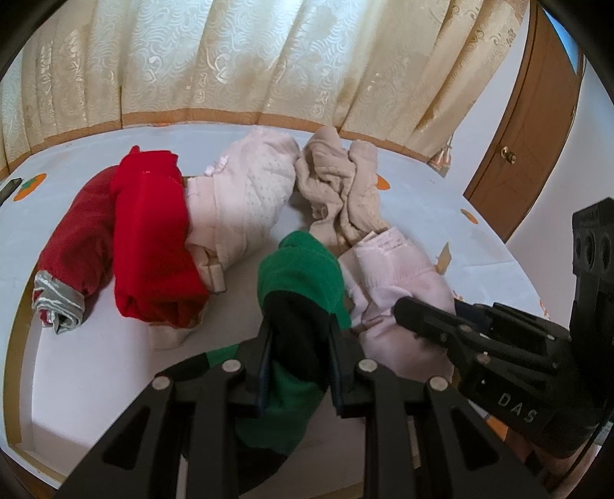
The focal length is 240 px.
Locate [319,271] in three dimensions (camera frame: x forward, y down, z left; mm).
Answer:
(110, 4, -9)

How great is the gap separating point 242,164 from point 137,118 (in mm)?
429

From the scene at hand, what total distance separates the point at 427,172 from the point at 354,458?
2.083 ft

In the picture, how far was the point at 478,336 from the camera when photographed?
85mm

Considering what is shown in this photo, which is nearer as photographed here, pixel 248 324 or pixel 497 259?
pixel 248 324

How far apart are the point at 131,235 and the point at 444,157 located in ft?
2.619

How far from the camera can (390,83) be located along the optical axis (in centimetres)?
38.3

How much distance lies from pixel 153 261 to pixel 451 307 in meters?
0.179

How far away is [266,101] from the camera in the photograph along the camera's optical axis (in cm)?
40.8

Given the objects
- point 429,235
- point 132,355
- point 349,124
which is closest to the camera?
point 132,355

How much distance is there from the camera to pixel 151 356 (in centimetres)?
11.6

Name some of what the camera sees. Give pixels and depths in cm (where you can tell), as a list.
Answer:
- dark red roll [77, 246]
- wooden door [533, 127]
- white sheet [115, 353]: 10.7 cm

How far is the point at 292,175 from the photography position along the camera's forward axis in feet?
0.626

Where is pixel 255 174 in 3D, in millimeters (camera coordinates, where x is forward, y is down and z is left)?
(162, -64, 33)

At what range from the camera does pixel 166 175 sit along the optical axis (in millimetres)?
145

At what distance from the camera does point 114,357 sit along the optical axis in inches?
4.14

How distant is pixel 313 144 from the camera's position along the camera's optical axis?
186 millimetres
